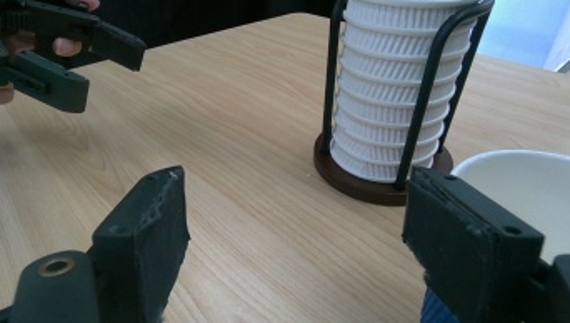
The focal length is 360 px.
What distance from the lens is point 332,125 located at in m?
0.280

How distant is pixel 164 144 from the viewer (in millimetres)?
324

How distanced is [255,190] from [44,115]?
0.259m

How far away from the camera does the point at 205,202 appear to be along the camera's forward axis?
0.857 feet

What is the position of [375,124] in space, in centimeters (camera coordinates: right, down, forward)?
(5.9, -2.4, 23.9)

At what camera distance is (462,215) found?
0.257 feet

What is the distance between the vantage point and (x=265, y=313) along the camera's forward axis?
19.1cm

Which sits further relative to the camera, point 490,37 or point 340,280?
point 490,37

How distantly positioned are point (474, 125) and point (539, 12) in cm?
155.0

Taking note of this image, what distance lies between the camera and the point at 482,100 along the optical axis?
0.401m

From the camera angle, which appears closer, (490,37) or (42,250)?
(42,250)

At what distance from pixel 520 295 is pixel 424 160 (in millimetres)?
202

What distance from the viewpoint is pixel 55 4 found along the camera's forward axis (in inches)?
10.39

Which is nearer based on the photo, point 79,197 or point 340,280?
point 340,280

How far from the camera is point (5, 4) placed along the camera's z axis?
23.0 cm

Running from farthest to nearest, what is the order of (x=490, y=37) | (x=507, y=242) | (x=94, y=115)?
1. (x=490, y=37)
2. (x=94, y=115)
3. (x=507, y=242)

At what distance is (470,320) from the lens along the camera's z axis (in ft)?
0.247

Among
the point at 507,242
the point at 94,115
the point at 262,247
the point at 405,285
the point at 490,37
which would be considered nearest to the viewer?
the point at 507,242

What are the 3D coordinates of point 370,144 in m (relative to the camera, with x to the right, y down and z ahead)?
(0.058, -0.012, 0.249)

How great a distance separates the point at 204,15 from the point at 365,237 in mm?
1374

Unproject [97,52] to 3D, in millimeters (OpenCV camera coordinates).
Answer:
(-149, -87, 281)

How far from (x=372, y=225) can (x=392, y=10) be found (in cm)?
13.3

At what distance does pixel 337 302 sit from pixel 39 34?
0.890 feet
